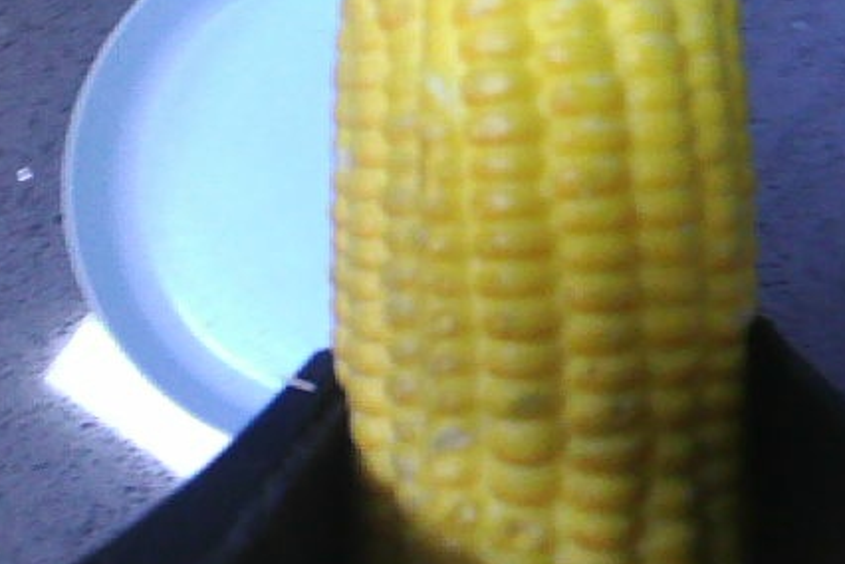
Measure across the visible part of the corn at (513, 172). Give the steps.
True size ≈ 4.3 cm
Opposite edges: (336, 172), (750, 172)
Size in the image = 750 − 336 = 414 px
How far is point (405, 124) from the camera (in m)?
0.092
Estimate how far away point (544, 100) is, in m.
0.087
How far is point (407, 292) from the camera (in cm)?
9.1
